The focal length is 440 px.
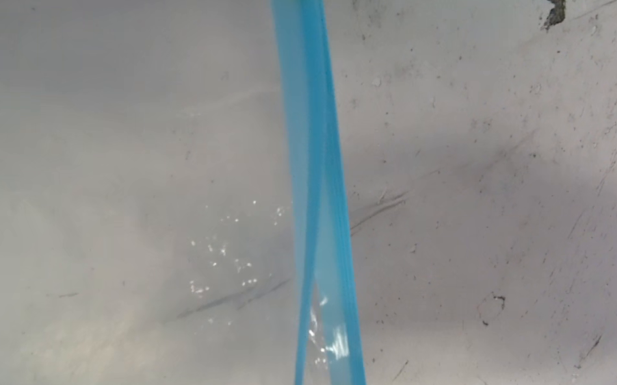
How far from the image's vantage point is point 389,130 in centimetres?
20.0

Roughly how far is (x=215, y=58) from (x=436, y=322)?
0.181 m

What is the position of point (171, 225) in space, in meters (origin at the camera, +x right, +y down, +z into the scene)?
(-0.050, 0.011, 0.160)

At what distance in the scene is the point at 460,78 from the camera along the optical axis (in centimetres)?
21.5

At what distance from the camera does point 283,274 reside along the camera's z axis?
0.190 meters

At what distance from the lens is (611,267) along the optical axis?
0.336 meters

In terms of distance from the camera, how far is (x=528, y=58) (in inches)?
9.28

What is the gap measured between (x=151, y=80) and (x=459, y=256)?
183mm

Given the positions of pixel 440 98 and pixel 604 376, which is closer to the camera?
pixel 440 98

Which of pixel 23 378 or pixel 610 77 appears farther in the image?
pixel 610 77

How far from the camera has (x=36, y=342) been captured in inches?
5.75

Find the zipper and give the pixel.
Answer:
(312, 152)

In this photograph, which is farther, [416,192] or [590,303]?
[590,303]

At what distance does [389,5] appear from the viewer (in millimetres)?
185

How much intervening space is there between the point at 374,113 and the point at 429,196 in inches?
2.18

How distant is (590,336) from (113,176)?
362 millimetres

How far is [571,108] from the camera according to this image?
0.871ft

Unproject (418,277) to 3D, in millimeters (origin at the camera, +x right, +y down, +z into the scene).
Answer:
(57, 42, 233)
